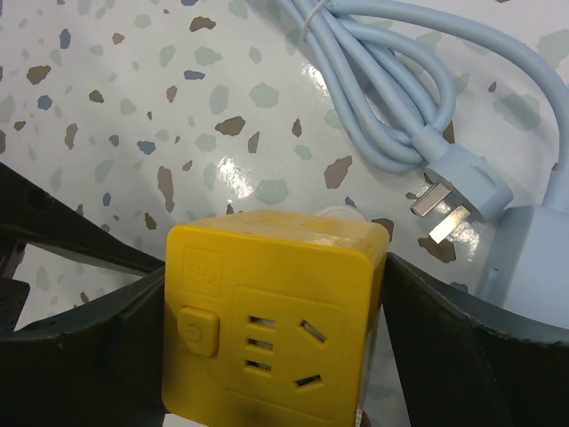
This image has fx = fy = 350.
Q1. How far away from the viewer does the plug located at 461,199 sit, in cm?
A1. about 15.0 centimetres

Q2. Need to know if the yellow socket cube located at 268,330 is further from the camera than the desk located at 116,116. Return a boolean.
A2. false

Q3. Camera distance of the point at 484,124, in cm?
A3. about 17.1 centimetres

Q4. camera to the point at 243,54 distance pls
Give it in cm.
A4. about 21.6 centimetres

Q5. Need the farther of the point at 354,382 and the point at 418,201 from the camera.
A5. the point at 418,201

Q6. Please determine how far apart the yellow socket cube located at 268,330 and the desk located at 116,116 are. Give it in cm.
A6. about 22.0 centimetres

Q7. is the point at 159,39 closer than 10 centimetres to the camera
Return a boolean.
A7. false

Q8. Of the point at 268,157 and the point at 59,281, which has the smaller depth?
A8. the point at 268,157

